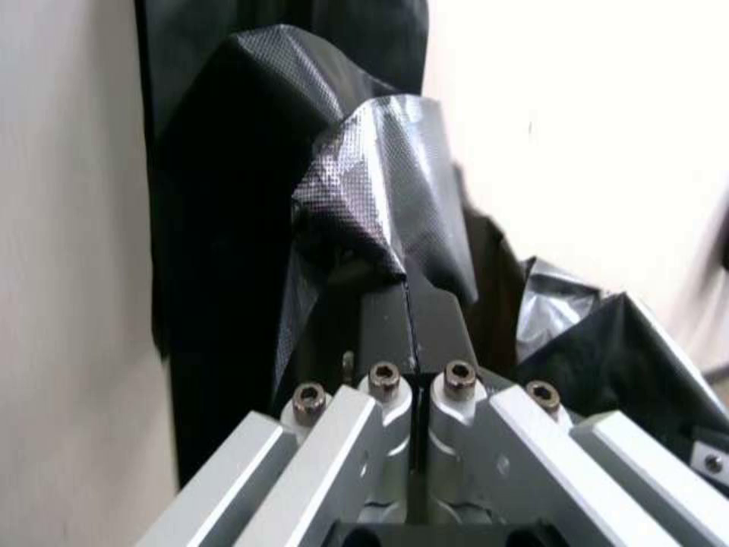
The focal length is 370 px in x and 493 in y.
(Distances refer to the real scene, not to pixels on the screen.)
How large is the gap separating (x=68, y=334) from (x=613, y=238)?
83.1cm

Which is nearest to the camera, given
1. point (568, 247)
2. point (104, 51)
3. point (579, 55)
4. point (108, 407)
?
point (104, 51)

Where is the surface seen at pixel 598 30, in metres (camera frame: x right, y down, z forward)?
(0.331, -0.259, 0.522)

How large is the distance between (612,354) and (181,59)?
0.304 meters

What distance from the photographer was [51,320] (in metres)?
0.355

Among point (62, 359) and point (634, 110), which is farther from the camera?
point (634, 110)

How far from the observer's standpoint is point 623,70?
567mm

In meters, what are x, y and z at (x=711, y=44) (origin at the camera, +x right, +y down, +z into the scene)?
(0.598, -0.297, 0.639)

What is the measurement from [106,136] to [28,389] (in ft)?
0.679

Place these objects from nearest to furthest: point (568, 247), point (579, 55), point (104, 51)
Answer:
point (104, 51), point (579, 55), point (568, 247)

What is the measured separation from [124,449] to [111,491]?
0.047 meters

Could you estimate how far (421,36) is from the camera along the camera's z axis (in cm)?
34.4

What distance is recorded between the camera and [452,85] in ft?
1.481

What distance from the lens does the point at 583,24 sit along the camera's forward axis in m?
0.508

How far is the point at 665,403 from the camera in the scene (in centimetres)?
18.8

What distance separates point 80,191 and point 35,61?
0.271 feet

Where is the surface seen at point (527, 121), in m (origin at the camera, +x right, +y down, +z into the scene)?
(0.226, -0.159, 0.518)

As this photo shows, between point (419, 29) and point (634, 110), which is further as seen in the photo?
point (634, 110)

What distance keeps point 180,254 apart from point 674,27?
2.485 ft

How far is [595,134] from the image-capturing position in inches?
23.01

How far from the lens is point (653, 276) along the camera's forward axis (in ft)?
2.610

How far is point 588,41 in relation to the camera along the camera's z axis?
0.521 meters

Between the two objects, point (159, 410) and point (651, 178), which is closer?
point (159, 410)
